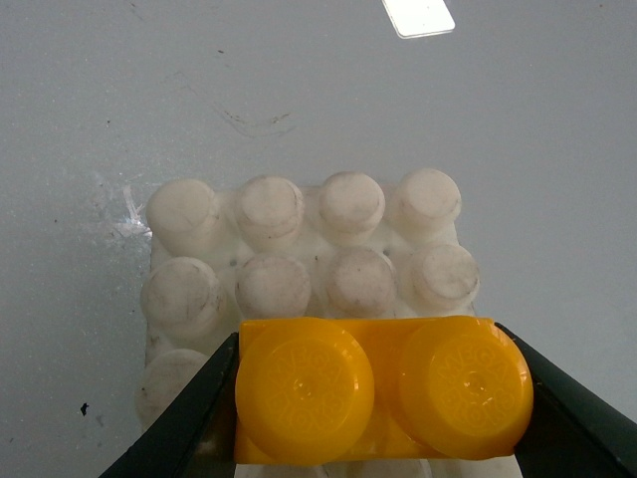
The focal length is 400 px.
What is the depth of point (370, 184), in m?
0.14
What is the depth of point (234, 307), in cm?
13.2
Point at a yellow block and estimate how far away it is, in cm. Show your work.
Position in the image: (343, 388)
Edges: (236, 392), (532, 388)
Size in the image = √((532 - 236)² + (392 - 388)²) = 296 px
Actual size ≈ 5.5 cm
Depth = focal length · actual size / size in the image = 400 · 5.5 / 296 = 7.4 cm
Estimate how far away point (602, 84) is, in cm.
21.8
